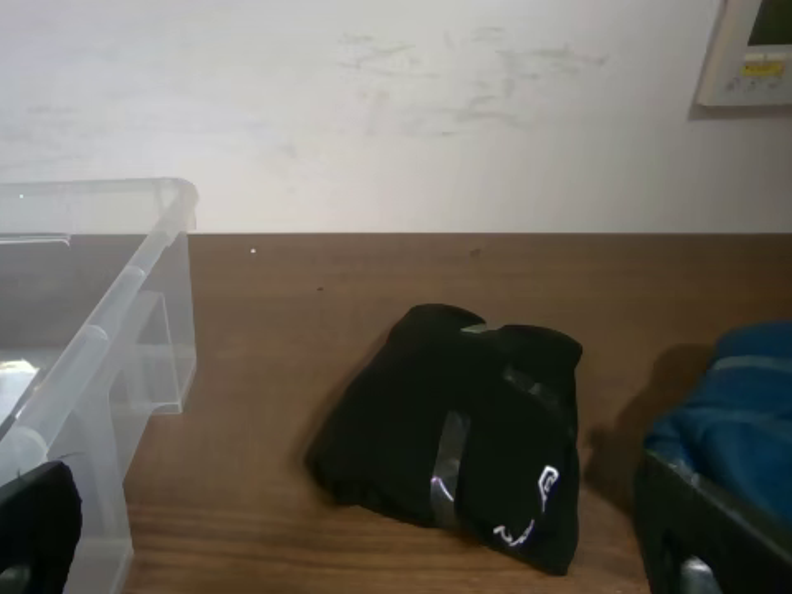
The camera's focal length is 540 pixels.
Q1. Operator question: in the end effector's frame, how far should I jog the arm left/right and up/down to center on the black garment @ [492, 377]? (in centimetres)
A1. 9.1 right; 9.9 down

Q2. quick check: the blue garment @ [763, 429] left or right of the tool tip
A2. right

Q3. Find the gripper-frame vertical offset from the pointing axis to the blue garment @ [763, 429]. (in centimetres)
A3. 10.1 down

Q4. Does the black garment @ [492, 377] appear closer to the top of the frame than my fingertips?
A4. yes

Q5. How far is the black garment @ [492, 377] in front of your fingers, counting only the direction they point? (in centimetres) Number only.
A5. 18.9

